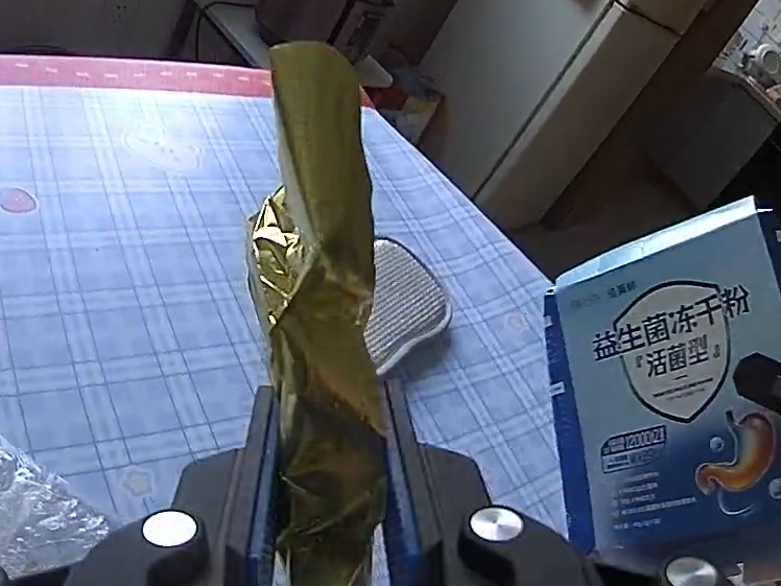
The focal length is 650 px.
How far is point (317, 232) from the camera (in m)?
0.106
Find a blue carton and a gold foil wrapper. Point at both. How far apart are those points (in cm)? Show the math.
Blue carton: at (670, 463), depth ≈ 25.2 cm
Gold foil wrapper: at (316, 236), depth ≈ 10.6 cm
Offset in the image plane ≈ 18.8 cm
Depth offset = 25.2 - 10.6 = 14.6 cm
Straight-line distance = sqrt(offset in the image plane^2 + depth offset^2) = sqrt(18.8^2 + 14.6^2) = 23.8 cm
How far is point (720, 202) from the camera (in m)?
2.971
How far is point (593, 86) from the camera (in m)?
1.646
